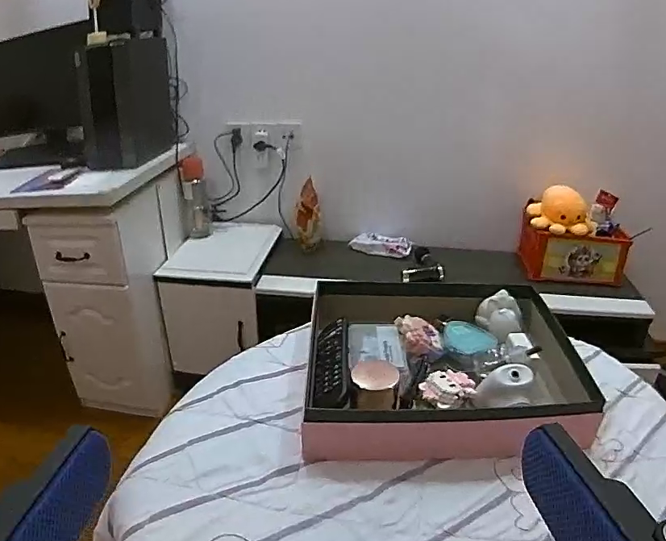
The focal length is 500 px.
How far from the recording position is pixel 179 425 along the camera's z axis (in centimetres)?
44.7

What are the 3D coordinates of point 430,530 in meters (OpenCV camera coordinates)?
(0.079, 0.203, 0.347)

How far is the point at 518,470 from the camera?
39.9cm

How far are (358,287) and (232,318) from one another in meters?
0.86

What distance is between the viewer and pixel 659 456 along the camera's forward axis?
0.39m

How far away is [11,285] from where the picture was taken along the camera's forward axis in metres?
1.93

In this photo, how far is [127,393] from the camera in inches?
54.54

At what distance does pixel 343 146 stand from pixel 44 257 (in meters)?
0.95

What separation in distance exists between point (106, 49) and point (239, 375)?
3.475ft

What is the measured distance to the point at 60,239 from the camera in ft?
3.80

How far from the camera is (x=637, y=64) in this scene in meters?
1.28

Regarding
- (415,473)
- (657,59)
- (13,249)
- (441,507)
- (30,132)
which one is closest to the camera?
(441,507)

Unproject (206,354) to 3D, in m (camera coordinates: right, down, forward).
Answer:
(-0.386, 0.254, 1.463)

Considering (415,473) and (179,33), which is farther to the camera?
(179,33)

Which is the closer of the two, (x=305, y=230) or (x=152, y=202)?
(x=152, y=202)

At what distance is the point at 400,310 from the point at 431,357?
0.320 feet

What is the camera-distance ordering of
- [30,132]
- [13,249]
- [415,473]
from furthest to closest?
[13,249] > [30,132] > [415,473]

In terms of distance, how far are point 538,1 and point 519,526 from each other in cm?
144.8

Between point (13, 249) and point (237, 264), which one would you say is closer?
point (237, 264)

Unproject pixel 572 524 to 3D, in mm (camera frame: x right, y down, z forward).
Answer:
(49, 51, 82)

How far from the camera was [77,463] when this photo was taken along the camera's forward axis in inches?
3.53

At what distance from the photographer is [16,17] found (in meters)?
1.42

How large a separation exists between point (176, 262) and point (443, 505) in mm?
1207
